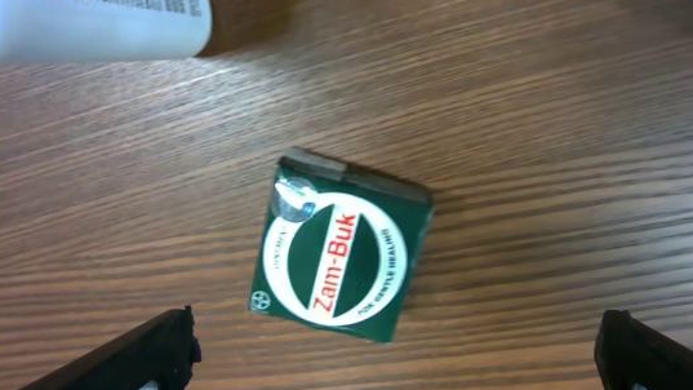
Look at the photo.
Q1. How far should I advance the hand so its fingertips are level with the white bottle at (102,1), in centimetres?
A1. I'd say 3.7 centimetres.

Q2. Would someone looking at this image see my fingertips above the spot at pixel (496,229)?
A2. No.

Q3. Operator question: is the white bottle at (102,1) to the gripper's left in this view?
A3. yes

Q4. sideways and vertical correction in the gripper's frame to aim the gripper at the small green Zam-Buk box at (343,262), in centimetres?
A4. You'd move 2.0 centimetres to the left and 2.5 centimetres down.

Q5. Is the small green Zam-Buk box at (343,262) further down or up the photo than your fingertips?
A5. The small green Zam-Buk box at (343,262) is further up in the photo.

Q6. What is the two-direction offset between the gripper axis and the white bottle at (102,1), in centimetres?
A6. The in-plane displacement from the gripper axis to the white bottle at (102,1) amounts to 7.0 centimetres to the left and 6.7 centimetres up.

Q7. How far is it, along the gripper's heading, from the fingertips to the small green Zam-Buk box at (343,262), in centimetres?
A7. About 5.9 centimetres along the axis.

